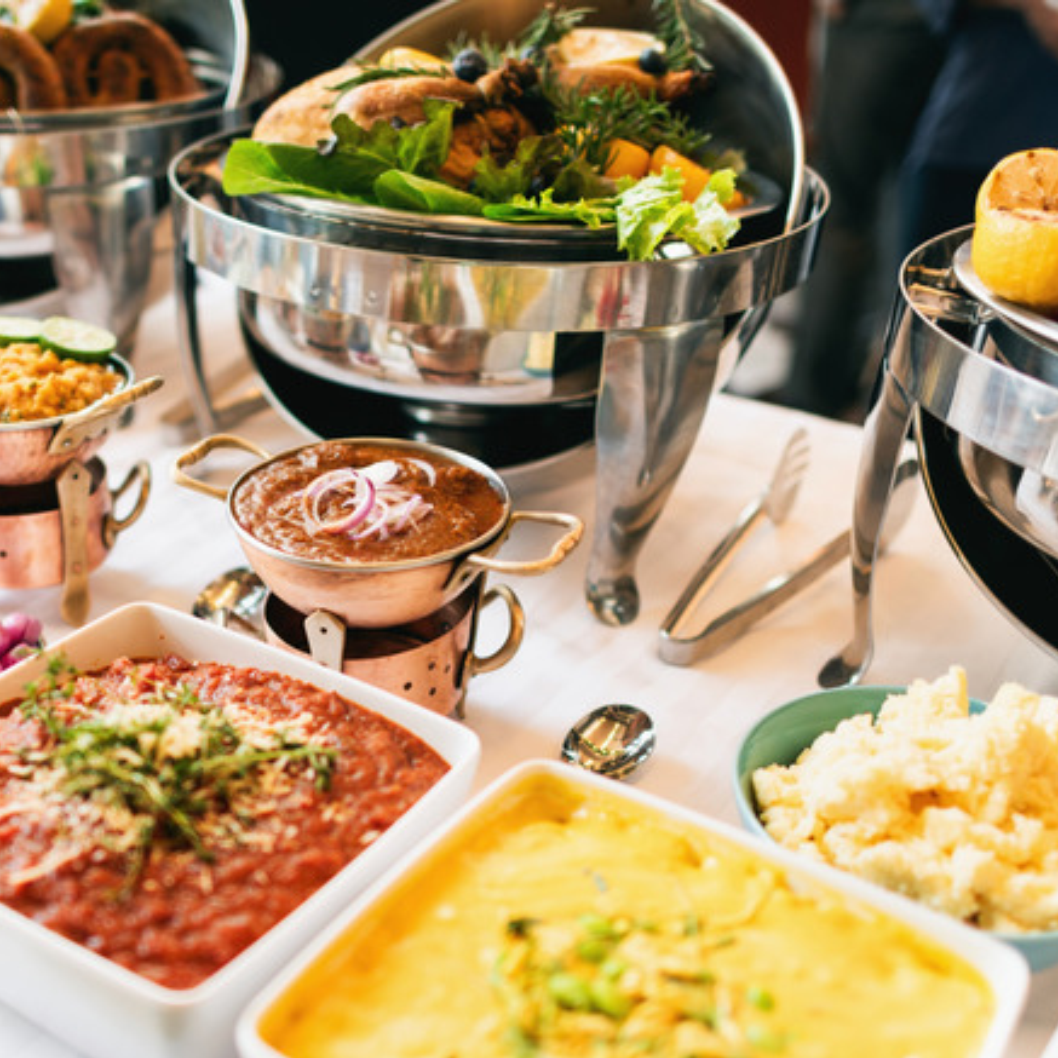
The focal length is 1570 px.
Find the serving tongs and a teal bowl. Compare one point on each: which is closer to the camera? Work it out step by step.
Serving tongs: at (780, 587), depth ≈ 81.2 cm
Teal bowl: at (867, 700), depth ≈ 65.6 cm
Compare the depths: 65.6 < 81.2
Closer: teal bowl
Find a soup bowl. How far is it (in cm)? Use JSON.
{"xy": [388, 572], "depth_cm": 64.4}
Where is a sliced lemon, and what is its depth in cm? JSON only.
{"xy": [1051, 255], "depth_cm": 61.9}
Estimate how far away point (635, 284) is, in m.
0.72
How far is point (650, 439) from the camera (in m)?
0.76
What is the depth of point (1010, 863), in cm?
56.0
